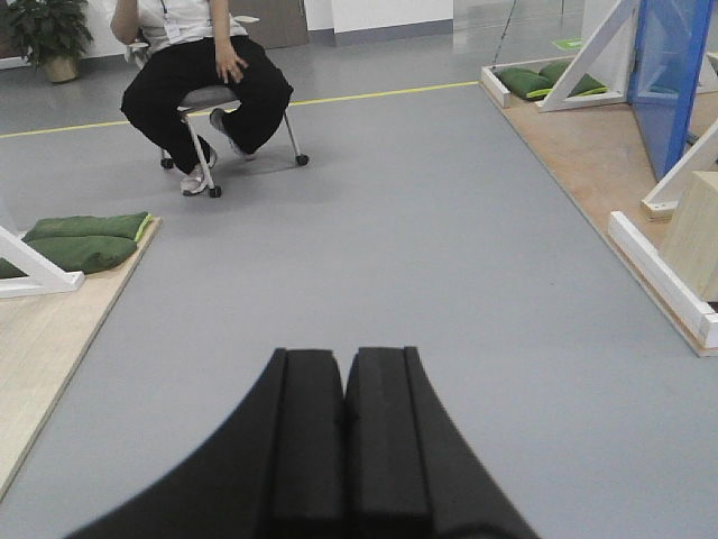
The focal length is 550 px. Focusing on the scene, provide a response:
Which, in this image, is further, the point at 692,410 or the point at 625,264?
the point at 625,264

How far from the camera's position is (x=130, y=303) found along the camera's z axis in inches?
68.60

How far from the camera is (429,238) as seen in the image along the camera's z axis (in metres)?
1.867

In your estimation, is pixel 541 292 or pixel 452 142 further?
pixel 452 142

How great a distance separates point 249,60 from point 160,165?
33.42 inches

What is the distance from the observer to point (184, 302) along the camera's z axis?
67.49 inches

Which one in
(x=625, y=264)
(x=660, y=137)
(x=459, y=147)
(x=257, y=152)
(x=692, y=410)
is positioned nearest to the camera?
(x=692, y=410)

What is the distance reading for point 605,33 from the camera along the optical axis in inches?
99.09

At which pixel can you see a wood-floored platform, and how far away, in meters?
(583,170), 2.142 meters

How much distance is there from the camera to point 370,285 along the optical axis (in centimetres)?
167.8

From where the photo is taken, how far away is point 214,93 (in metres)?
2.183

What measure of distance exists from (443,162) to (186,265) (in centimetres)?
115.9

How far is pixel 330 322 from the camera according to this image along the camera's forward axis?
154.2 centimetres

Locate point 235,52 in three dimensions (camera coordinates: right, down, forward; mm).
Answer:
(-420, -739, 2141)

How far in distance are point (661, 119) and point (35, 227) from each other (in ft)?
7.832

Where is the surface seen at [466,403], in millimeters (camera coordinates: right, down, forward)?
(271, 354, 1244)

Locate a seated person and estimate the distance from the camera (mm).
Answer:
[202,66], 2134 mm

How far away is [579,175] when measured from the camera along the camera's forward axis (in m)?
2.110

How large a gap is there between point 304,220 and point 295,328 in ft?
2.075
